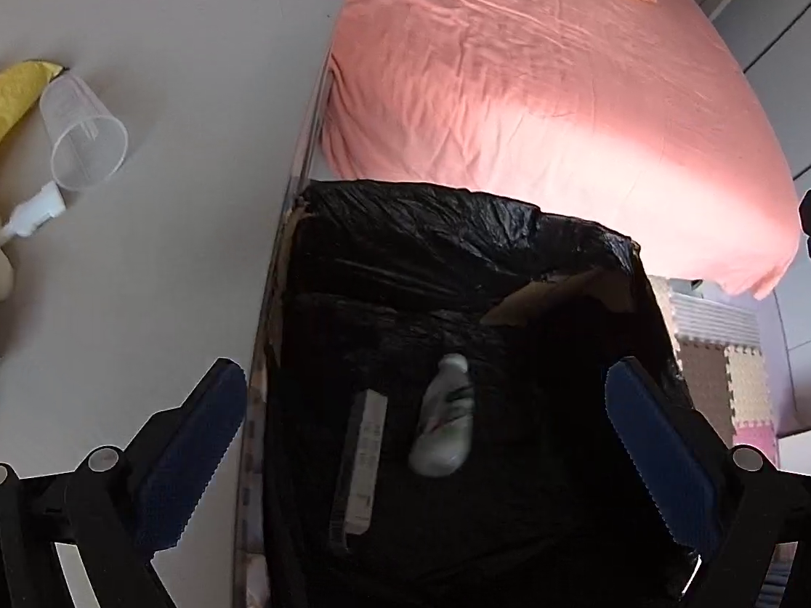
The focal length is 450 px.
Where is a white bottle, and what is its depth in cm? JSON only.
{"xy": [443, 420], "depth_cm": 42.9}
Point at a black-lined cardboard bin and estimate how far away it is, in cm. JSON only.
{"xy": [573, 253], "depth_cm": 40.3}
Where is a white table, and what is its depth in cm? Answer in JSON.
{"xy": [173, 93], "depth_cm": 21.7}
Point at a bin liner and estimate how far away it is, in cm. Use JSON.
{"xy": [427, 238], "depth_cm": 36.7}
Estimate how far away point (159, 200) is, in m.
0.189
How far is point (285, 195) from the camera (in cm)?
21.6
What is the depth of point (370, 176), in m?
0.912
